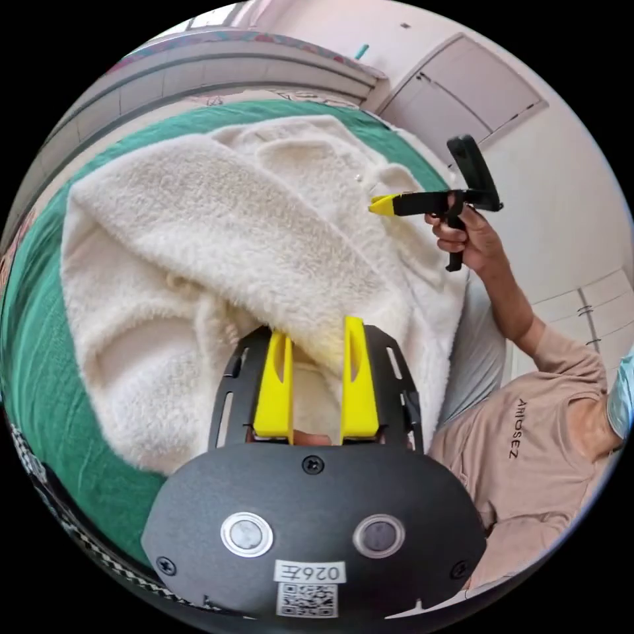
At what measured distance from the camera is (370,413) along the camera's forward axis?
6.7 cm

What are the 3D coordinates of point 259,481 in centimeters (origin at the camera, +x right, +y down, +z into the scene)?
(-1.8, 4.6, 4.0)

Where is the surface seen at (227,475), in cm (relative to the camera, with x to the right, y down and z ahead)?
(-2.8, 4.6, 4.0)

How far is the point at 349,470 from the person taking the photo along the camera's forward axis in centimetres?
4.4

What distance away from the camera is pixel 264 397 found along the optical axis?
72 mm

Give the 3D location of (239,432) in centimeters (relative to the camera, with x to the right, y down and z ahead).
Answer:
(-3.0, 4.2, 5.9)

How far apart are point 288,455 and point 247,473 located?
0.014m

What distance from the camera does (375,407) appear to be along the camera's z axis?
69mm

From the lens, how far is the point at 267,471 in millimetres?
43

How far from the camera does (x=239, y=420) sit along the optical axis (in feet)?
0.208

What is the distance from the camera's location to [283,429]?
6.2 centimetres

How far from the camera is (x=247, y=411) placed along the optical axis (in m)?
0.067

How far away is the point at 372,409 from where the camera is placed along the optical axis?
68 mm

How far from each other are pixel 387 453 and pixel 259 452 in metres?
0.040
